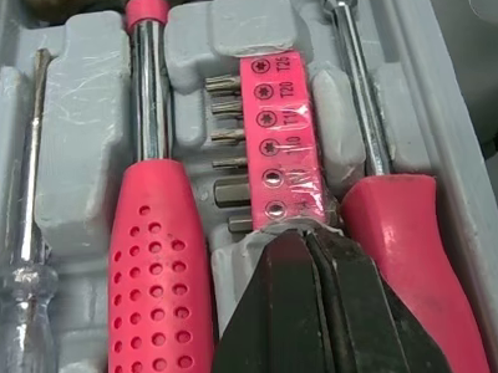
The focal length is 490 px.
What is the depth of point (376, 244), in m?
0.10
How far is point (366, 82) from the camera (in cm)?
12.0
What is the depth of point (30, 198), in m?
0.11
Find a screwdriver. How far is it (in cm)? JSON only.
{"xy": [389, 210], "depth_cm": 10.0}
